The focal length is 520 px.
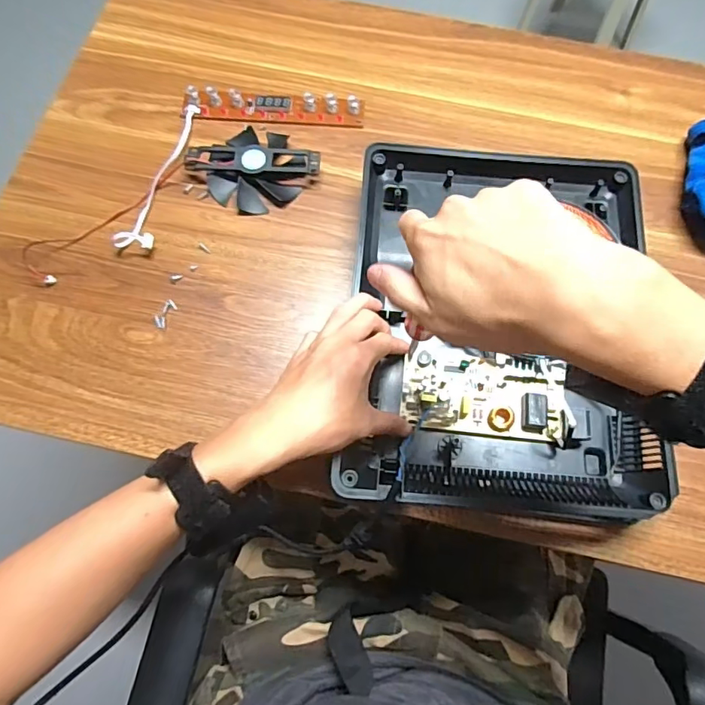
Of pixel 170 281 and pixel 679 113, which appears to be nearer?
pixel 170 281

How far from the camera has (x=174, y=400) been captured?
0.496m

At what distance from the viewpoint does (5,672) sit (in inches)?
12.27

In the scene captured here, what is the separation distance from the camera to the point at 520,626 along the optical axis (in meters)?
0.564

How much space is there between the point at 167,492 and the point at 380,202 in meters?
0.335

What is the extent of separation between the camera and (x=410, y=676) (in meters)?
0.546

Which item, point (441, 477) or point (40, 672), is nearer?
point (40, 672)

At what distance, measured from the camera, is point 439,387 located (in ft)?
1.528

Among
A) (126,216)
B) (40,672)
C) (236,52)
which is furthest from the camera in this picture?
(236,52)

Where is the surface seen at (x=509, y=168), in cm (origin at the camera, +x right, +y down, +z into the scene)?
(16.5, -19.3, 52.7)

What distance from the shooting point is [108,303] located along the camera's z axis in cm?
52.5

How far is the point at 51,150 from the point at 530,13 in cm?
152.4

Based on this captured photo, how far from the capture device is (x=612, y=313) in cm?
21.5

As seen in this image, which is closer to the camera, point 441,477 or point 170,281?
point 441,477

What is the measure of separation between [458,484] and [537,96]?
18.46 inches

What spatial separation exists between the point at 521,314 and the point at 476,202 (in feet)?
0.230

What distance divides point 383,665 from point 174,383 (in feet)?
1.187

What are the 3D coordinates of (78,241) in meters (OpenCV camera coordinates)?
(-0.278, -0.116, 0.544)

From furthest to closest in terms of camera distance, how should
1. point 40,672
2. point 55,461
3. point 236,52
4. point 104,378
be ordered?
1. point 55,461
2. point 236,52
3. point 104,378
4. point 40,672

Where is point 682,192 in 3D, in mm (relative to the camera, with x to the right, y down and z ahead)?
(365, -178, 547)

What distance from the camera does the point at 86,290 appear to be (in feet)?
1.737

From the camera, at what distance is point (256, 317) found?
517mm

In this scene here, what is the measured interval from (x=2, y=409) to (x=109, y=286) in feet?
0.476
